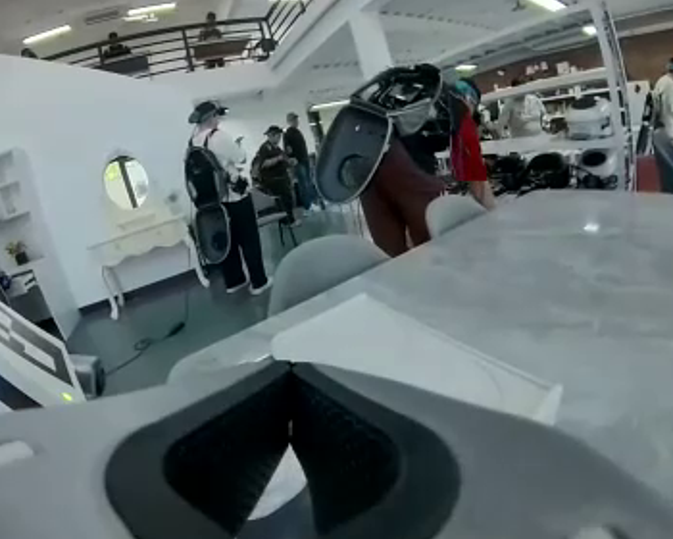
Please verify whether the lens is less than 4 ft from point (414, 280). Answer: Yes.
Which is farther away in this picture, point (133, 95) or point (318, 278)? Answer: Point (133, 95).
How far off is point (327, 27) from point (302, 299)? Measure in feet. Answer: 12.3 ft.
